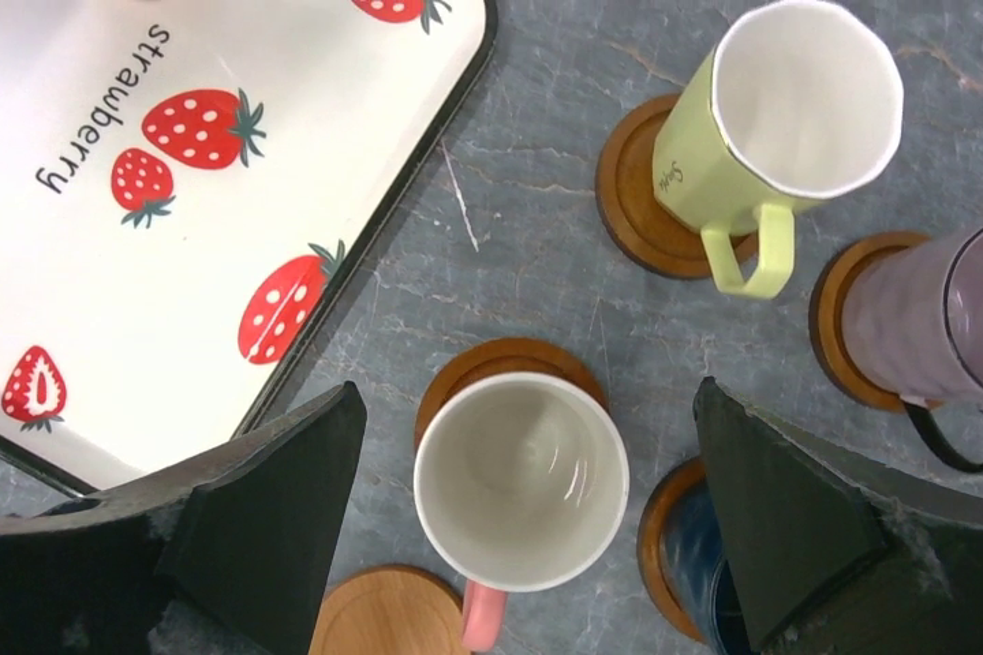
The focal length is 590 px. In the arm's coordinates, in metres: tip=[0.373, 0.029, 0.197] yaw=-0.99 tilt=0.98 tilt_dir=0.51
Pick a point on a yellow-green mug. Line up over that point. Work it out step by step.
Yellow-green mug: pixel (777, 139)
Spot straight below the gripper: (508, 391)
Gap right in the picture ≈ 0.144 m
Gap up in the picture ≈ 0.130 m
Picture right, in the arm's axes = (cos(yaw), sin(yaw)) = (cos(-0.99), sin(-0.99)) = (0.549, -0.836)
Picture up, in the arm's axes = (-sin(yaw), cos(yaw)) = (0.836, 0.549)
Move = gap right · picture right + gap up · picture up = 0.144 · (0.549, -0.836) + 0.130 · (0.836, 0.549) = (0.188, -0.049) m
New position = tip + move = (0.373, 0.029) + (0.188, -0.049) = (0.561, -0.020) m
Length of the move = √(0.188² + (-0.049)²) = 0.194 m
Already lined up (within 0.02 m)? 0.194 ≥ 0.02, so no
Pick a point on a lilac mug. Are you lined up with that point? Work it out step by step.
Lilac mug: pixel (978, 326)
Spot straight below the gripper: (508, 391)
Gap right in the picture ≈ 0.268 m
Gap up in the picture ≈ 0.036 m
Picture right, in the arm's axes = (cos(yaw), sin(yaw)) = (cos(-0.99), sin(-0.99)) = (0.549, -0.836)
Picture up, in the arm's axes = (-sin(yaw), cos(yaw)) = (0.836, 0.549)
Move = gap right · picture right + gap up · picture up = 0.268 · (0.549, -0.836) + 0.036 · (0.836, 0.549) = (0.177, -0.204) m
New position = tip + move = (0.373, 0.029) + (0.177, -0.204) = (0.550, -0.175) m
Length of the move = √(0.177² + (-0.204)²) = 0.270 m
Lined up (within 0.02 m)? 0.270 ≥ 0.02, so no
